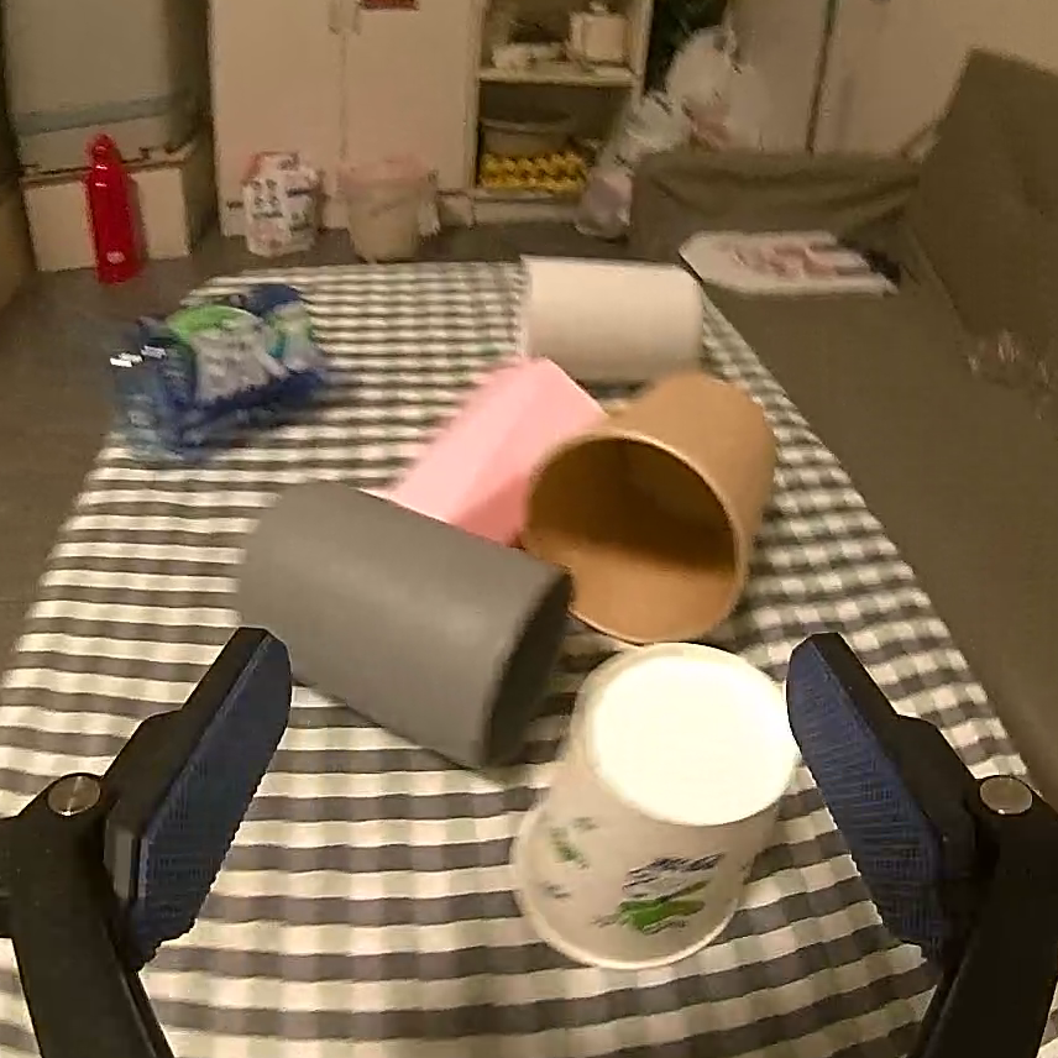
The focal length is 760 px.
Query: To crop this photo so the grey cup at (406, 621) is cut out but the white cup at (616, 318) stays in, which side should be trimmed: right or left?
Result: Left.
Query: If this photo were printed on thin paper and viewed from the back against a light, which side would the blue packet at (220, 367) be on, right or left?
Result: Right.
